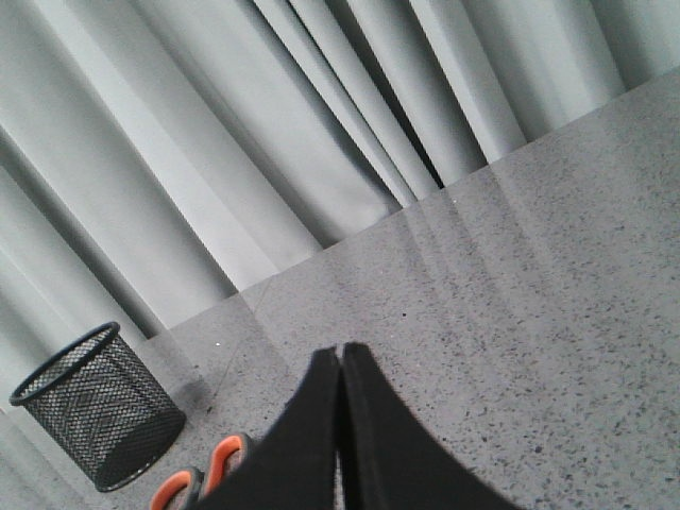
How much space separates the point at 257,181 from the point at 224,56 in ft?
0.491

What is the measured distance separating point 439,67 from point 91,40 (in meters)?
0.392

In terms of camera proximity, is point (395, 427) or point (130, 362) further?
point (130, 362)

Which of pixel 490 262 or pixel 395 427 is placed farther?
pixel 490 262

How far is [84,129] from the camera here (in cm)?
64.2

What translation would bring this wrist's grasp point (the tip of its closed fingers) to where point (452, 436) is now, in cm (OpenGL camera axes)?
(5.1, -6.1, -13.4)

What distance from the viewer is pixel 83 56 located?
1.942 ft

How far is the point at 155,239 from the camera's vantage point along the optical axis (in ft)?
2.223

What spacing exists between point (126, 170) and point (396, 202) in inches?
13.56

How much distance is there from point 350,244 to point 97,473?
0.339 m

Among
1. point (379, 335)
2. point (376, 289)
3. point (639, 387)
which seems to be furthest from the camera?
point (376, 289)

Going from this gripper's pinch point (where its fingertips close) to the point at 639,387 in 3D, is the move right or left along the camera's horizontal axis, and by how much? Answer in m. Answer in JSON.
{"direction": "right", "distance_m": 0.122}

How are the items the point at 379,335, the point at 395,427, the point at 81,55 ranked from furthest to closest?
the point at 81,55 → the point at 379,335 → the point at 395,427

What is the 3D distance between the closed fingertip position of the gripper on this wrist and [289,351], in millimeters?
335

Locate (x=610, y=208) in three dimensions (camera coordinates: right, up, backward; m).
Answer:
(0.185, 0.024, -0.364)

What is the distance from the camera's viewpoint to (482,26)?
1.948ft

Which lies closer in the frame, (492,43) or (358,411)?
(358,411)

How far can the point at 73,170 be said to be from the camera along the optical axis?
64.1 cm

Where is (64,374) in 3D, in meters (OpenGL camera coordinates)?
(-0.197, -0.092, -0.370)

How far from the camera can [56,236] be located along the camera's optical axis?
694 millimetres

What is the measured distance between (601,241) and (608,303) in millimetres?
69

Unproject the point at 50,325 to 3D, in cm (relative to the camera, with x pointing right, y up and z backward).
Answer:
(-41.5, -11.5, -74.3)

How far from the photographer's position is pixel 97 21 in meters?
0.576

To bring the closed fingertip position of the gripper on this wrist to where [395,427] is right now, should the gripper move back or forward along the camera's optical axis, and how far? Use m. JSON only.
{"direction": "back", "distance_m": 0.039}

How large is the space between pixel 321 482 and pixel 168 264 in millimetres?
662

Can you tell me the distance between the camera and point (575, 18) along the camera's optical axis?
56.4 centimetres

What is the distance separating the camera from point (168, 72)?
0.610 m
